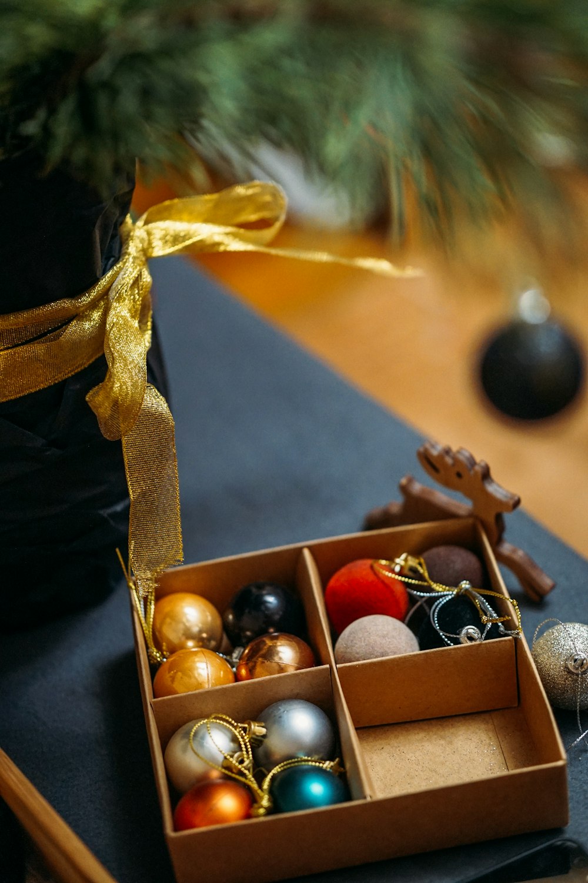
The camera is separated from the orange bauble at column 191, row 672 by 50.2 cm.
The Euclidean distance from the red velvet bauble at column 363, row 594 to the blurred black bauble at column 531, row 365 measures 25.5 cm.
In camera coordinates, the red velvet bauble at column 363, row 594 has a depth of 53.1 cm.
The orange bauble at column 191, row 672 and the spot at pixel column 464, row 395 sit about 47.1 cm from each other.
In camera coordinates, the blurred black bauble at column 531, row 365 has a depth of 74.2 cm.
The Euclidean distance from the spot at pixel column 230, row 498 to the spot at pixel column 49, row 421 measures 15.1 cm.
